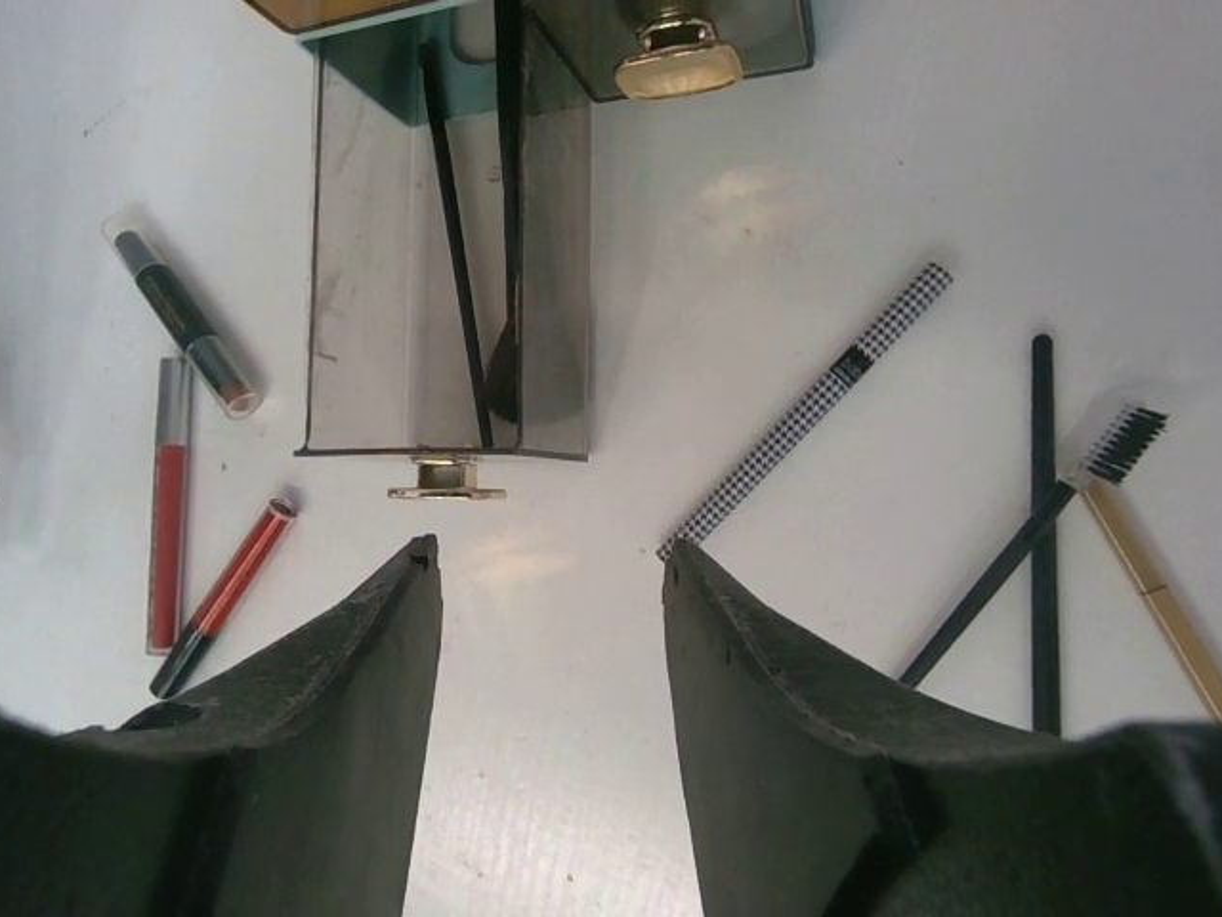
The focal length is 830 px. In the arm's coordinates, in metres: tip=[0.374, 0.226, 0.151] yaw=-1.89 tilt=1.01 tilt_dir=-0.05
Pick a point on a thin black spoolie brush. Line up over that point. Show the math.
Thin black spoolie brush: pixel (1135, 425)
Going straight down, the gripper lands at: (716, 532)
Offset right in the image: about 0.121 m
Offset up in the image: about 0.030 m
Image right, in the arm's axes = (cos(yaw), sin(yaw)) = (cos(-1.89), sin(-1.89)) = (-0.314, -0.949)
Image up, in the arm's axes = (-sin(yaw), cos(yaw)) = (0.949, -0.314)
Move = offset right * image right + offset up * image up = 0.121 * (-0.314, -0.949) + 0.030 * (0.949, -0.314) = (-0.010, -0.124) m
Goal = tip + move = (0.374, 0.226) + (-0.010, -0.124) = (0.364, 0.102) m
Length of the move = sqrt((-0.010)^2 + (-0.124)^2) = 0.124 m
Lined up already (within 0.02 m)? 0.124 >= 0.02, so no
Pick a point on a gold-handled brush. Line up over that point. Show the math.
Gold-handled brush: pixel (1219, 698)
Going straight down, the gripper lands at: (716, 532)
Offset right in the image: about 0.140 m
Offset up in the image: about -0.044 m
Image right, in the arm's axes = (cos(yaw), sin(yaw)) = (cos(-1.89), sin(-1.89)) = (-0.314, -0.949)
Image up, in the arm's axes = (-sin(yaw), cos(yaw)) = (0.949, -0.314)
Move = offset right * image right + offset up * image up = 0.140 * (-0.314, -0.949) + (-0.044) * (0.949, -0.314) = (-0.086, -0.119) m
Goal = tip + move = (0.374, 0.226) + (-0.086, -0.119) = (0.288, 0.107) m
Length of the move = sqrt((-0.086)^2 + (-0.119)^2) = 0.147 m
Lined up already (within 0.02 m)? 0.147 >= 0.02, so no
